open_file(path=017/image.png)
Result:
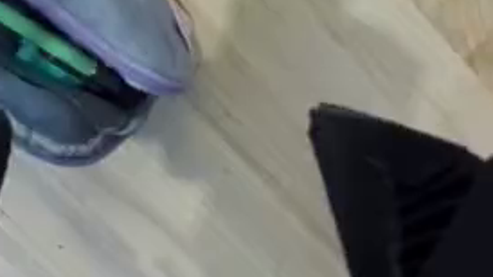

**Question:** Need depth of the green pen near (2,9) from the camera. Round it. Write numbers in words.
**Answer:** Thirty-one centimetres.

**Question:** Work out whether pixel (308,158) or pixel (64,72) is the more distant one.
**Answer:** Pixel (308,158).

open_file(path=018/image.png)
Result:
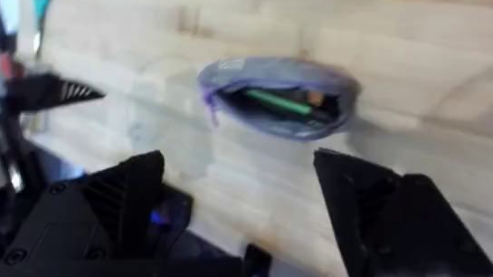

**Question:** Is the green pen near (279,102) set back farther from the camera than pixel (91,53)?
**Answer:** Nope.

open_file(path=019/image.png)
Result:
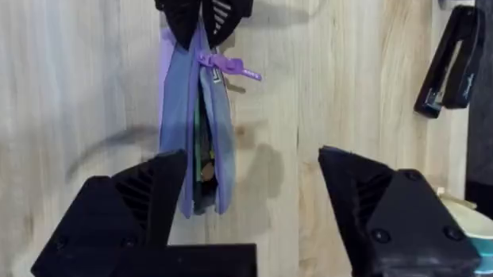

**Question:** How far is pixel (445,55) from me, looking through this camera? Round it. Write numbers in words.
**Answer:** Forty-five centimetres.

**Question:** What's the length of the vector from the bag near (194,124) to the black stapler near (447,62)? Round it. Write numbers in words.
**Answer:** Forty-one centimetres.

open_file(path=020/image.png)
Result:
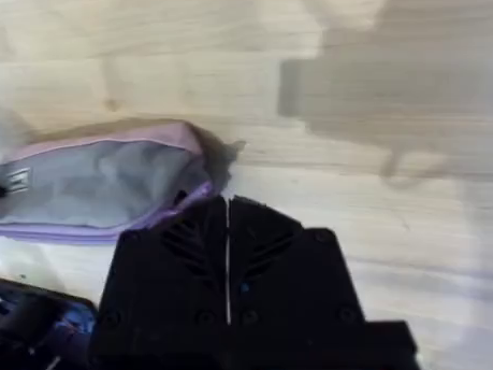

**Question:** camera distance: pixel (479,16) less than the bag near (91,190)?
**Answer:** Yep.

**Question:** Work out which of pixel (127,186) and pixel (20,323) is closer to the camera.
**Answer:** Pixel (127,186).

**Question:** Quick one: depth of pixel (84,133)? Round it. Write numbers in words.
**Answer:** Thirty-five centimetres.

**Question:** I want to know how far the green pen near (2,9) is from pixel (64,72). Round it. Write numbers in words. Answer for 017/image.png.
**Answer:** Six centimetres.

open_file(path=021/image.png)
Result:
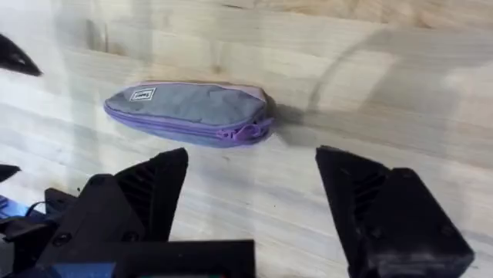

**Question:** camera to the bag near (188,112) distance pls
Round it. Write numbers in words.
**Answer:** Thirty-three centimetres.

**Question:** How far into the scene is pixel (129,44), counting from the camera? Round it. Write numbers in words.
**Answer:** Forty-four centimetres.

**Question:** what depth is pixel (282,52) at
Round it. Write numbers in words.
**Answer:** Thirty-six centimetres.

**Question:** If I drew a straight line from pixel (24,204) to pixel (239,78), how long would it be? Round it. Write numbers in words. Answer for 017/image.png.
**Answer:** Sixteen centimetres.

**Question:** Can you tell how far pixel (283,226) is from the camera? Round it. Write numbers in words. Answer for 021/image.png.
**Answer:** Forty-two centimetres.

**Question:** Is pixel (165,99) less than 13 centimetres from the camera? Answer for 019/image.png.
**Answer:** Nope.

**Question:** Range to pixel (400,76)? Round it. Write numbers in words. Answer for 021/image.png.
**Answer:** Thirty-two centimetres.

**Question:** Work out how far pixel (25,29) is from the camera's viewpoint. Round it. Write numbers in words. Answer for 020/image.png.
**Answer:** Thirty centimetres.

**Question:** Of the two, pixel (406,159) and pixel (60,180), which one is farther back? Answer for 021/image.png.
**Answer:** Pixel (60,180).

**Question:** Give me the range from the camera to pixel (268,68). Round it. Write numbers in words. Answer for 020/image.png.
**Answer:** Twenty-six centimetres.

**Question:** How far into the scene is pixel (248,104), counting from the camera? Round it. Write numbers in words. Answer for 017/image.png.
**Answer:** Forty centimetres.

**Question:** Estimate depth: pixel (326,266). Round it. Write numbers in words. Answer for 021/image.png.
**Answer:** Forty-one centimetres.

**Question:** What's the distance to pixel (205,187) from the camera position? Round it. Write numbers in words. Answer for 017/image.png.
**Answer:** Forty-two centimetres.

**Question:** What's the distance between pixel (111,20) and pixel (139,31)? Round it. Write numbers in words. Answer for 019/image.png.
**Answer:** Three centimetres.

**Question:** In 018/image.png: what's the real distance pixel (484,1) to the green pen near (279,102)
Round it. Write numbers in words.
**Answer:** Twenty-five centimetres.

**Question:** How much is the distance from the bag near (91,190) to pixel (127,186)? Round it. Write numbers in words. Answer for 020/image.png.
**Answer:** Three centimetres.

